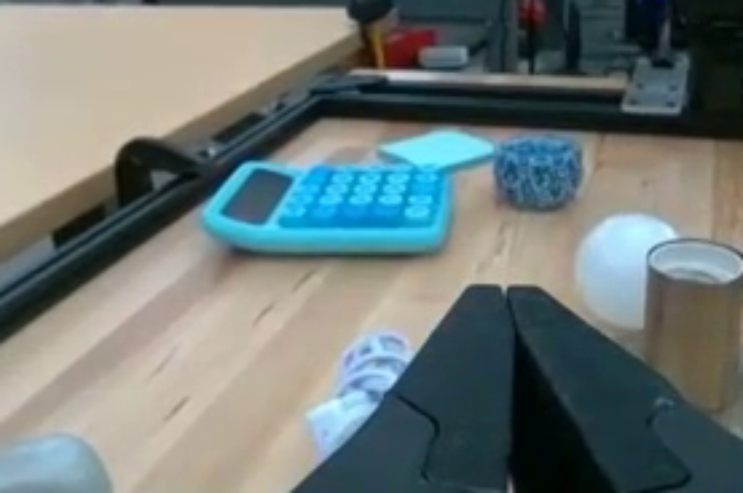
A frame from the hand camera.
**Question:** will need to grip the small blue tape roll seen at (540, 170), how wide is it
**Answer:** I'd put it at 0.06 meters.

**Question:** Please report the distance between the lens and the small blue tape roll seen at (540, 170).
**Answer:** Depth: 0.57 meters.

